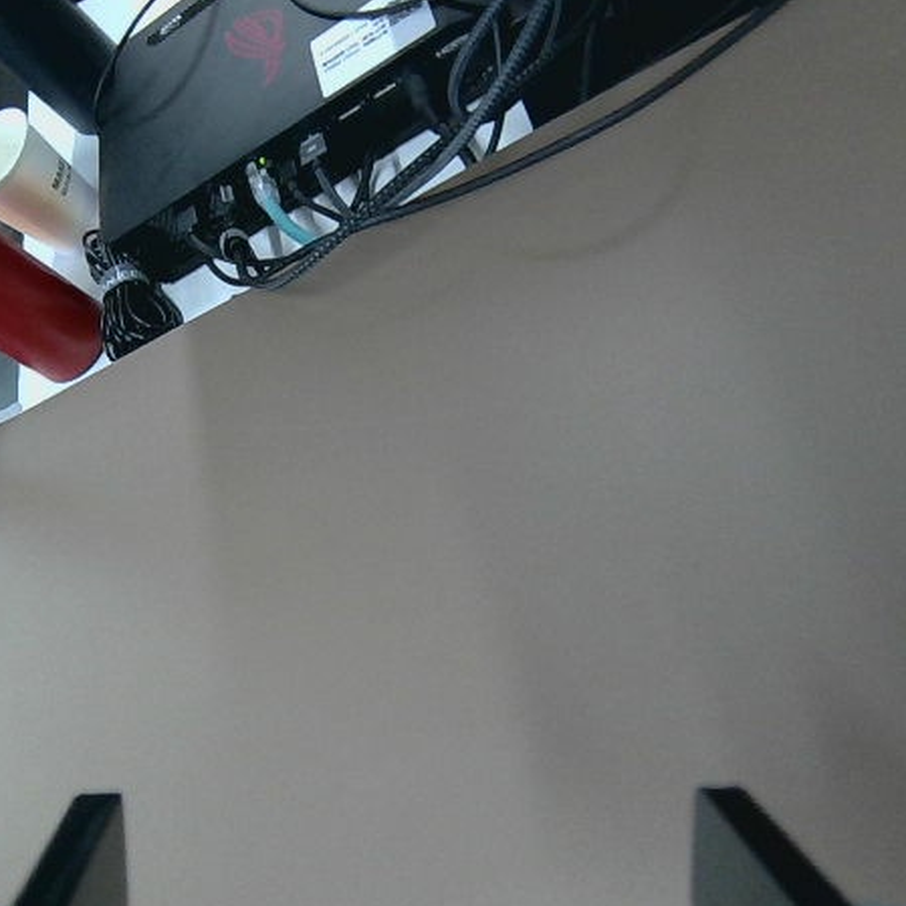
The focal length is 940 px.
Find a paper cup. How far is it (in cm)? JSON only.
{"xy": [11, 174], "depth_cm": 59.0}
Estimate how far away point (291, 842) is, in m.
0.339
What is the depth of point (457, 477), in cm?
35.5
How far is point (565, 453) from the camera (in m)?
0.335
